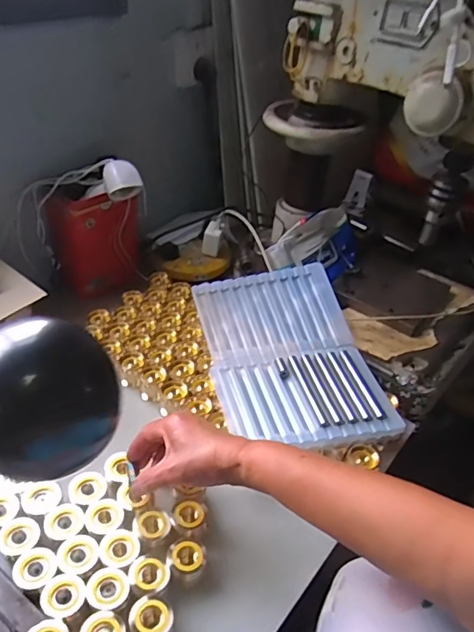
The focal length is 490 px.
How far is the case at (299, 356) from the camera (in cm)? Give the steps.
Edge pixels: (281, 268), (322, 449)
True size ≈ 27.0 cm
Size in pixels = √((322 - 281)² + (449 - 268)²) = 186 px
Distance from the camera = focal length · true size / size in pixels = 490 · 27.0 / 186 = 71.1 cm
